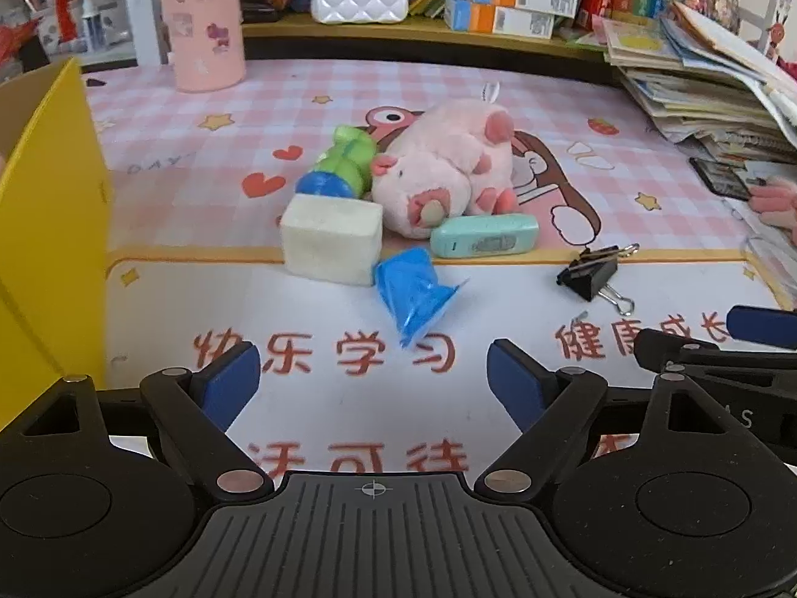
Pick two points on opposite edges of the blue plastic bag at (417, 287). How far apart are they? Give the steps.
Physical size ≈ 4.3 cm
Edges: (401, 252), (433, 322)
Size in pixels = √((433 - 401)² + (322 - 252)²) = 77 px
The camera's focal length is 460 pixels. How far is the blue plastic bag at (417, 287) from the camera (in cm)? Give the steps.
Distance from the camera = focal length × physical size / size in pixels = 460 × 4.3 / 77 = 25.7 cm
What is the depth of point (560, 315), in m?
0.253
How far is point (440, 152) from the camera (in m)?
0.275
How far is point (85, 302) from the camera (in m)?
0.207
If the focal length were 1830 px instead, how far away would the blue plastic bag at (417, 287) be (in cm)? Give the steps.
Distance from the camera = focal length × physical size / size in pixels = 1830 × 4.3 / 77 = 102.2 cm
